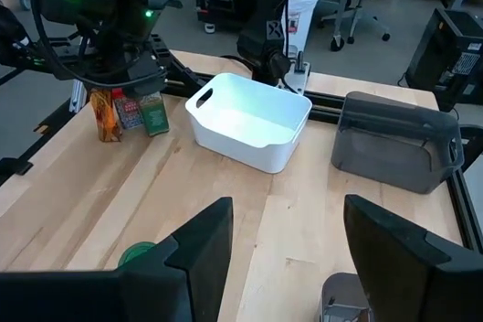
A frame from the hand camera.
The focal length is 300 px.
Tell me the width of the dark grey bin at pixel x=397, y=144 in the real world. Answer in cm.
19.6cm
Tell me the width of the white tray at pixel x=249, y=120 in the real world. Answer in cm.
20.2cm
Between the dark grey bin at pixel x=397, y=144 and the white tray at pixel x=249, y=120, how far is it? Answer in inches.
11.1in
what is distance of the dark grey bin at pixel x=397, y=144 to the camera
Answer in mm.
522mm
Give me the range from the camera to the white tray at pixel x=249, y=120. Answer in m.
0.606m
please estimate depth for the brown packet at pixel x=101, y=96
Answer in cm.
50.3cm
